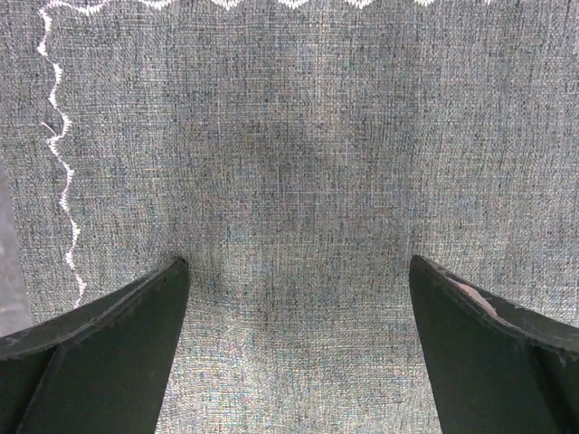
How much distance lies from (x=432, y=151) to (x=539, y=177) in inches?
1.69

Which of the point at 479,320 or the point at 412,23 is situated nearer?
the point at 479,320

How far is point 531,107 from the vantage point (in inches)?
5.44

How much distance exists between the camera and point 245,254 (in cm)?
15.1

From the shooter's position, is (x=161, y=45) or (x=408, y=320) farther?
(x=408, y=320)

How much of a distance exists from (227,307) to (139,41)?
0.335 ft

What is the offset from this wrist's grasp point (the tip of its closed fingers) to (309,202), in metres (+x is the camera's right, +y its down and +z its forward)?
(0.005, -0.024, -0.002)

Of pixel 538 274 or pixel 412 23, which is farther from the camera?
pixel 538 274

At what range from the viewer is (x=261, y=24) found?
13.3 centimetres

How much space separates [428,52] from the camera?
0.14m

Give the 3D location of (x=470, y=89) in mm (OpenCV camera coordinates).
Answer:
(65, -45, 137)

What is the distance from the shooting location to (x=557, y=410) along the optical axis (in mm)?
62

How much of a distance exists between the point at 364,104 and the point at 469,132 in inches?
1.59

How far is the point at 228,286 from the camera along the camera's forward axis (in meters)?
0.15

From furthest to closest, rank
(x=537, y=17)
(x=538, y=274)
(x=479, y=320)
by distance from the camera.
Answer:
(x=538, y=274)
(x=537, y=17)
(x=479, y=320)

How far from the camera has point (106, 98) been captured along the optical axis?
139 mm

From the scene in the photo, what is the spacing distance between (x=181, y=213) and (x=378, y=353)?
0.320 ft

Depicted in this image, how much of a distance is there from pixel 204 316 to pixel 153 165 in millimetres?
62

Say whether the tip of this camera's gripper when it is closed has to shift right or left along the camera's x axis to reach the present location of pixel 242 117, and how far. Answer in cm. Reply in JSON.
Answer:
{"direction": "left", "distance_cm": 2.0}

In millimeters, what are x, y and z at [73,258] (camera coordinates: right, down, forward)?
(-83, 16, 152)

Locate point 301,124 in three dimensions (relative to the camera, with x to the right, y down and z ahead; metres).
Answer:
(0.004, -0.033, 0.140)

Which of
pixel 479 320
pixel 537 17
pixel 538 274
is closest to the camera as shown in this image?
pixel 479 320

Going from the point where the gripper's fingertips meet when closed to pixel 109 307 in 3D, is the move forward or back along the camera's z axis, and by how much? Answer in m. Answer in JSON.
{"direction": "back", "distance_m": 0.053}

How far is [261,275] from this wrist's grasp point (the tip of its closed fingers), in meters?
0.01

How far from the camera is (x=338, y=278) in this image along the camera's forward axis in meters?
0.15

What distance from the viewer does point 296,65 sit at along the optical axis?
136 mm

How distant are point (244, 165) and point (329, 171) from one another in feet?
0.10
